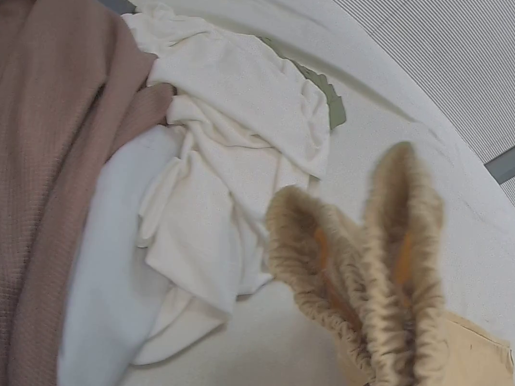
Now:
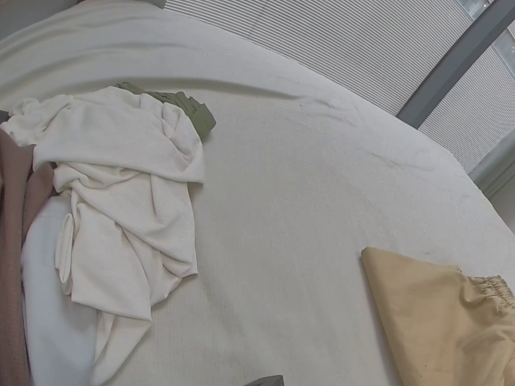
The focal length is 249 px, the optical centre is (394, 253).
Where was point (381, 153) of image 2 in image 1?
[469, 203]
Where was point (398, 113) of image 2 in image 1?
[486, 164]
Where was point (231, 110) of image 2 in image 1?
[356, 111]
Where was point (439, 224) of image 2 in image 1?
[502, 293]
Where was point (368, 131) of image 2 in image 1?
[462, 176]
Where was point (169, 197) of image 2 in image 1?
[291, 185]
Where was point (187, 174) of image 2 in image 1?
[312, 166]
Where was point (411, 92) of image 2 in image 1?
[504, 148]
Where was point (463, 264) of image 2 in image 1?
[511, 341]
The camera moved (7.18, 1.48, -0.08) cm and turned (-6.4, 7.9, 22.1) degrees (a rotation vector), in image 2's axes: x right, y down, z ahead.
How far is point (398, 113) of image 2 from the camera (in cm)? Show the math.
Same point in image 1: (486, 164)
Lens distortion: too large to triangulate
Depth by eye ≈ 140.6 cm
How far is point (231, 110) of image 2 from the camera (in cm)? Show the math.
Same point in image 1: (356, 111)
Lens distortion: too large to triangulate
Depth by eye ≈ 34.1 cm
